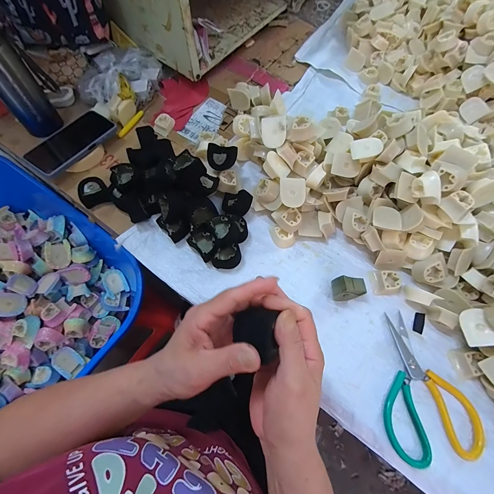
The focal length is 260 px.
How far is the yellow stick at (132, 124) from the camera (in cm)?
55.7
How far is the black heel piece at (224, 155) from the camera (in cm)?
46.0
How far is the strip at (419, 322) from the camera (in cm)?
40.8
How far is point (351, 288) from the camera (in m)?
0.392
